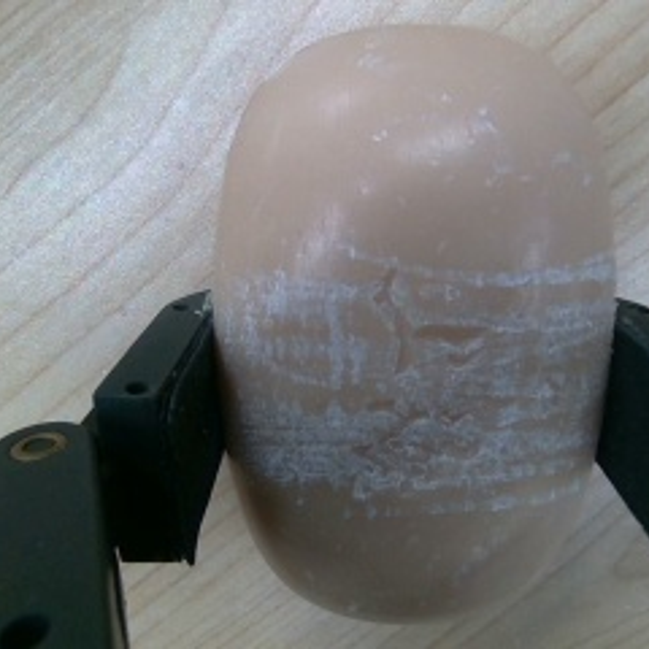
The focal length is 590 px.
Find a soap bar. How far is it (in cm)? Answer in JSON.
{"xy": [412, 287], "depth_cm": 6.5}
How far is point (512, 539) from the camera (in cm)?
7.6
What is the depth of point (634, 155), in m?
0.09
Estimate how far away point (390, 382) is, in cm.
6.7
